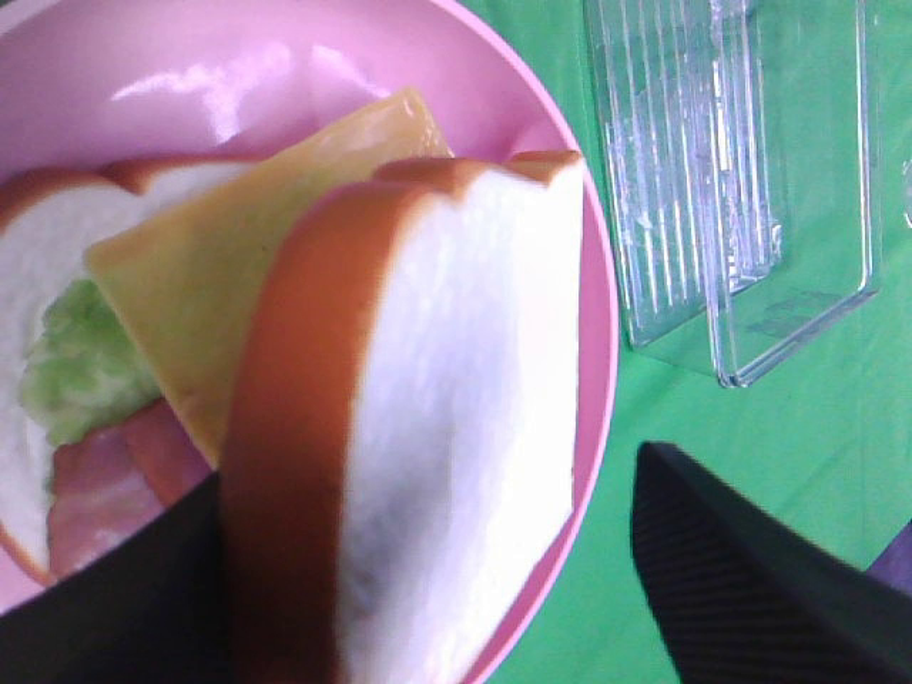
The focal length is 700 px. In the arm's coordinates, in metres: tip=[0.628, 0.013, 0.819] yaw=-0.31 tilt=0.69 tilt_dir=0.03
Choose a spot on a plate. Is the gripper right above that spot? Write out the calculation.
Plate: at (118, 79)
Going straight down, the gripper lands at: (452, 495)
Gap right in the image ≈ -0.030 m
Gap up in the image ≈ 0.074 m
Image right, in the arm's axes = (cos(yaw), sin(yaw)) = (cos(-0.31), sin(-0.31)) = (0.952, -0.305)
Image up, in the arm's axes = (-sin(yaw), cos(yaw)) = (0.305, 0.952)
Move = gap right × image right + gap up × image up = -0.030 × (0.952, -0.305) + 0.074 × (0.305, 0.952) = (-0.006, 0.080) m
New position = tip + move = (0.628, 0.013) + (-0.006, 0.080) = (0.622, 0.093) m
Length of the move = √((-0.006)² + 0.080²) = 0.080 m
Lined up (within 0.02 m)? 0.080 ≥ 0.02, so no
